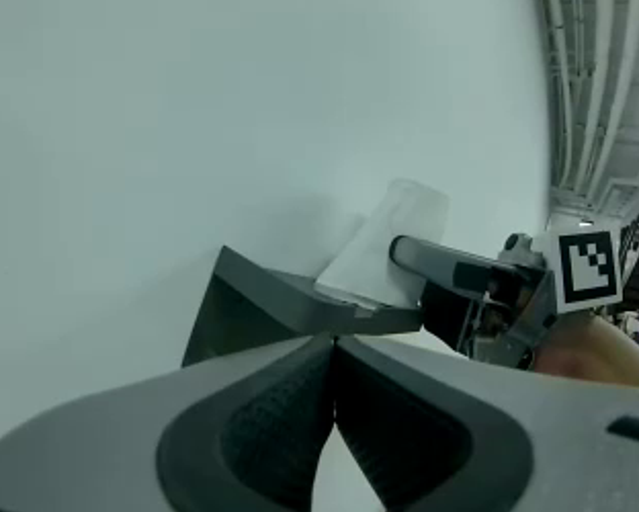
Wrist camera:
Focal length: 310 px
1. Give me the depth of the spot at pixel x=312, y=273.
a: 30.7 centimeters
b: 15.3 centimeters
a
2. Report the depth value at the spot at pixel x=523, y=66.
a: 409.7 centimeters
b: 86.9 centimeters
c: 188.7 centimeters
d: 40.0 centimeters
b
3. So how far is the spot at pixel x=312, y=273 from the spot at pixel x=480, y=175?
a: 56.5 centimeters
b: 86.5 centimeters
a
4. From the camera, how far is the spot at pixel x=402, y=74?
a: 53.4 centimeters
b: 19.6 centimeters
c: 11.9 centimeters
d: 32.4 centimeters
d
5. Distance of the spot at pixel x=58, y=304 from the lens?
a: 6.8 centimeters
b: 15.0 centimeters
b
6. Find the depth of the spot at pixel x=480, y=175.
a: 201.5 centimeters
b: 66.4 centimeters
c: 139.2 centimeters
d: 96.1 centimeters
b
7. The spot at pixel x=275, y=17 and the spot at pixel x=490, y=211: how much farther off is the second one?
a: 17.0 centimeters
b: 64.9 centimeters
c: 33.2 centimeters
b
